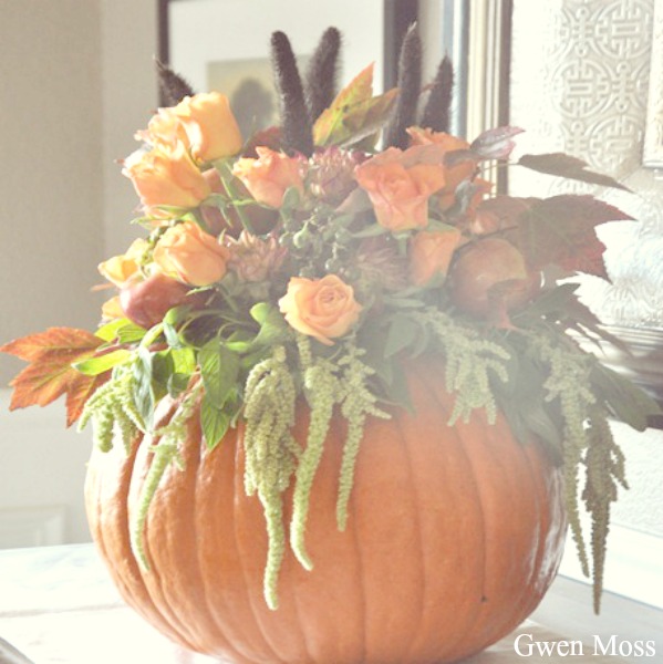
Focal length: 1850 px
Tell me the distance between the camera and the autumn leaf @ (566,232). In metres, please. 1.2
